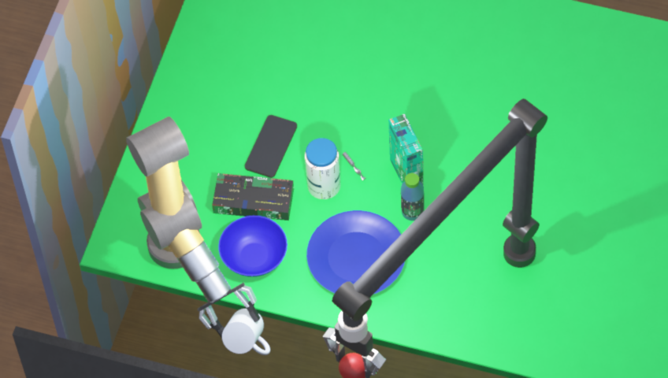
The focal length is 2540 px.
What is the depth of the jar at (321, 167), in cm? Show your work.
Actual size ≈ 7.1 cm
Endpoints: (305, 169), (338, 167)
Size in the image = √((338 - 305)² + (169 - 167)²) = 33 px
Depth = focal length · actual size / size in the image = 2540 · 7.1 / 33 = 546.5 cm
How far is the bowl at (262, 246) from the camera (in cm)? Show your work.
Actual size ≈ 14.6 cm
Endpoints: (218, 246), (287, 246)
Size in the image = 287 - 218 = 69 px
Depth = focal length · actual size / size in the image = 2540 · 14.6 / 69 = 537.4 cm
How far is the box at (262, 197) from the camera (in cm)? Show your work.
Actual size ≈ 16.8 cm
Endpoints: (214, 193), (291, 200)
Size in the image = √((291 - 214)² + (200 - 193)²) = 77 px
Depth = focal length · actual size / size in the image = 2540 · 16.8 / 77 = 554.2 cm
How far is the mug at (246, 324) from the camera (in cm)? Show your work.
Actual size ≈ 9.0 cm
Endpoints: (245, 352), (248, 310)
Size in the image = √((248 - 245)² + (352 - 310)²) = 42 px
Depth = focal length · actual size / size in the image = 2540 · 9.0 / 42 = 544.3 cm
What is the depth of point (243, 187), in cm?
549.6
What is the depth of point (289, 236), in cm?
547.2
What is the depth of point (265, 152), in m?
5.572
